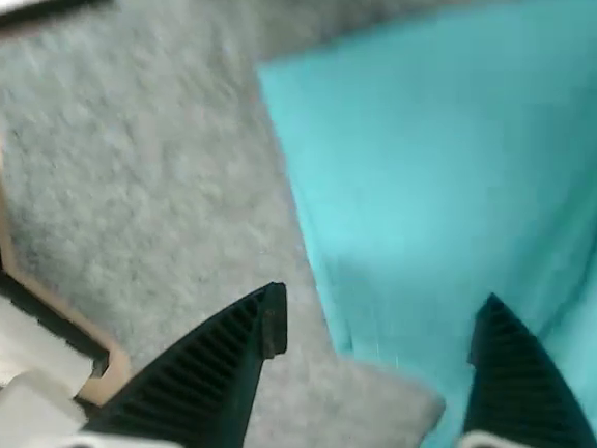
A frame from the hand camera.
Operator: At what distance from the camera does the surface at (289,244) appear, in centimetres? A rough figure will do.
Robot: 16
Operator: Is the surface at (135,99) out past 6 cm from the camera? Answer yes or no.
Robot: Yes.
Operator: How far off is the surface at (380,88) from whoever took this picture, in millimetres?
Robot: 124
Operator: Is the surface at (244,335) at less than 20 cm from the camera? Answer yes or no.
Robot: Yes.
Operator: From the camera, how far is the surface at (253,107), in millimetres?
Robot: 135
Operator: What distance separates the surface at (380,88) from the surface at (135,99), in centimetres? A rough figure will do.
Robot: 7
